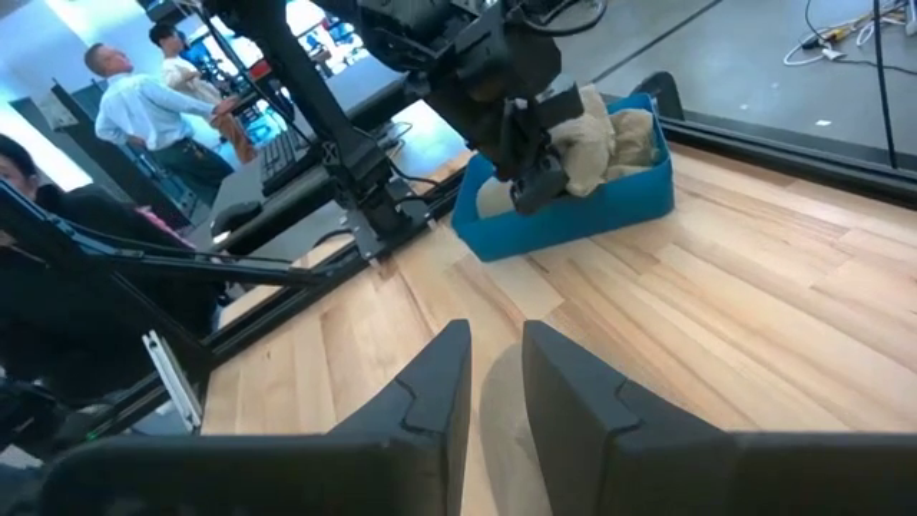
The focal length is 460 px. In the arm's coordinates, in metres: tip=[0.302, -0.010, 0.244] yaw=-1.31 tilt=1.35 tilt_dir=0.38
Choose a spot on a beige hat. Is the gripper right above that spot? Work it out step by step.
Beige hat: at (595, 142)
Where the gripper would land: below the picture
Gap right in the picture ≈ 0.073 m
Gap up in the picture ≈ 0.370 m
Picture right, in the arm's axes = (cos(yaw), sin(yaw)) = (cos(-1.31), sin(-1.31)) = (0.258, -0.966)
Picture up, in the arm's axes = (-sin(yaw), cos(yaw)) = (0.966, 0.258)
Move = gap right × picture right + gap up × picture up = 0.073 × (0.258, -0.966) + 0.370 × (0.966, 0.258) = (0.376, 0.025) m
New position = tip + move = (0.302, -0.010) + (0.376, 0.025) = (0.678, 0.015) m
Distance to move = √(0.376² + 0.025²) = 0.377 m
Lined up (within 0.02 m)? 0.377 ≥ 0.02, so no
